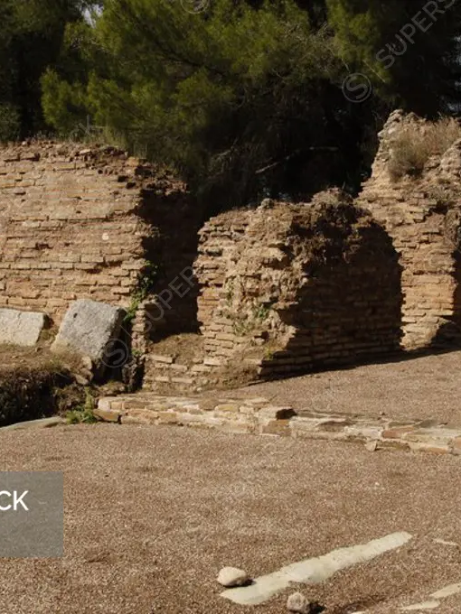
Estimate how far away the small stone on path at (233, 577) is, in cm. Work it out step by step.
Opposite edges: (216, 578), (250, 577)
Physical span: about 12.4 cm
Apparent span = sqrt((250 - 216)^2 + (578 - 577)^2) = 34 px
Focal length: about 850 px
Depth = focal length * physical span / apparent span = 850 * 12.4 / 34 = 310.0 cm
